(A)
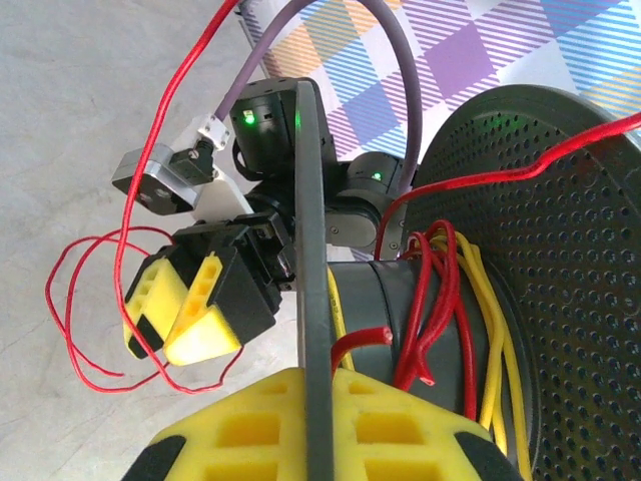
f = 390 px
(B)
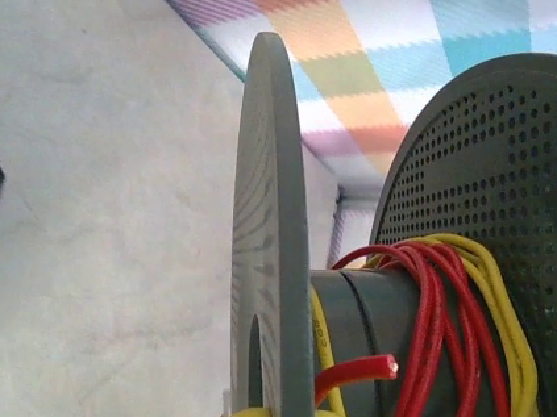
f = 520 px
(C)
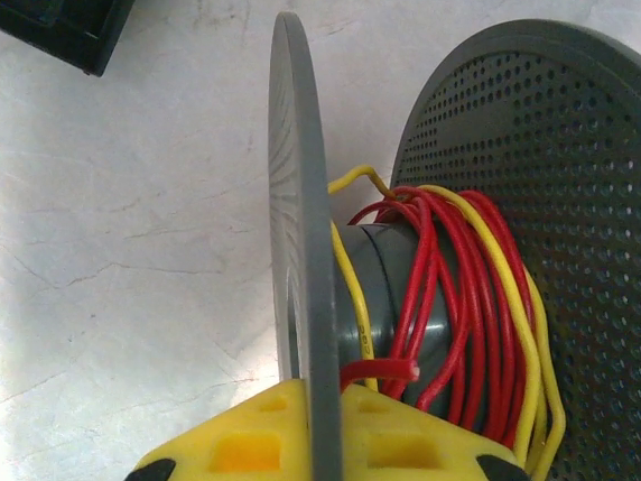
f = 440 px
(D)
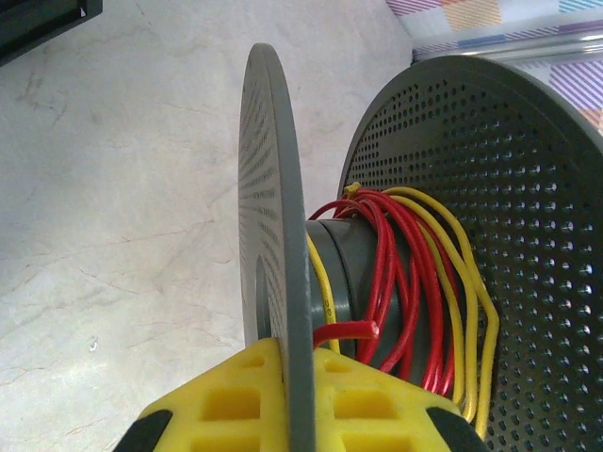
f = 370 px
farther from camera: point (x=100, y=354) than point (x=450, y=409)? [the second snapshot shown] yes
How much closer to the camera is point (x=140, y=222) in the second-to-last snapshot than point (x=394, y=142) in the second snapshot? 57 cm
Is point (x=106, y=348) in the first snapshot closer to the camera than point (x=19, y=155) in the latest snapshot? no
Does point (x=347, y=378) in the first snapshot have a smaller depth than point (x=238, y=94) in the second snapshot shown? yes
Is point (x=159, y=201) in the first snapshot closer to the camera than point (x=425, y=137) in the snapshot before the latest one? no
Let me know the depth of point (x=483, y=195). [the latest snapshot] 12 cm
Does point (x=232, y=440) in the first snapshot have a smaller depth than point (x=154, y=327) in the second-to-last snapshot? yes
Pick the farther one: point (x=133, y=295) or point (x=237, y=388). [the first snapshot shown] point (x=237, y=388)
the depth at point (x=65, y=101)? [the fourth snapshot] 27 cm
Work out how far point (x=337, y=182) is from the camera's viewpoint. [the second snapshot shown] 98 cm
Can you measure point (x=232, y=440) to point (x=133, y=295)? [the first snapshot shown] 21 cm
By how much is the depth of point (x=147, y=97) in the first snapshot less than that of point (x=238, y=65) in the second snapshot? 18 cm
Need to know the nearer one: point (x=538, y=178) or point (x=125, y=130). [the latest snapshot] point (x=538, y=178)
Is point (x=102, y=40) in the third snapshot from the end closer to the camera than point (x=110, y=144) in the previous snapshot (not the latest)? no
